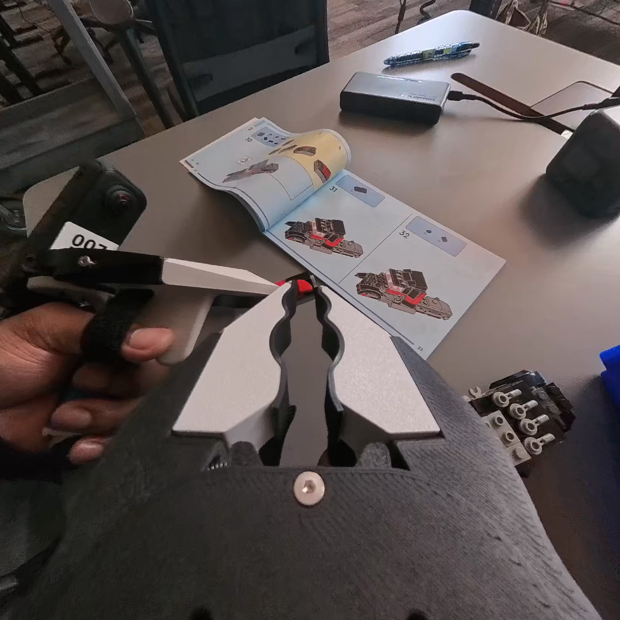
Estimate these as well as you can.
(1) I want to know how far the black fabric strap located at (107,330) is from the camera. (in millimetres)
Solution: About 132 mm
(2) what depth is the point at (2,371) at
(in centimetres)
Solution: About 12.7 cm
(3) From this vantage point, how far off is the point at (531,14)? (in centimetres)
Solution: About 222.7 cm
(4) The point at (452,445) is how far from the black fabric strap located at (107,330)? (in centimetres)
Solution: About 15.6 cm
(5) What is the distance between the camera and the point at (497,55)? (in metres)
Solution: About 0.385 m
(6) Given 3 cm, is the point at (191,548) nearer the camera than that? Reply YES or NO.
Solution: NO
